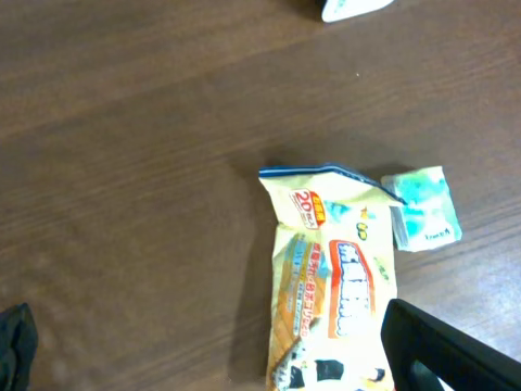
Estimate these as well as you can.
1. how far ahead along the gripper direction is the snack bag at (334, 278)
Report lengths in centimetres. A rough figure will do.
16 centimetres.
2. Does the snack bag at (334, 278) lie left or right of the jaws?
Right.
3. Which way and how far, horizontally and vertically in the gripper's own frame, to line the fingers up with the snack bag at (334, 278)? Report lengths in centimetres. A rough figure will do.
Right by 10 centimetres / down by 12 centimetres.
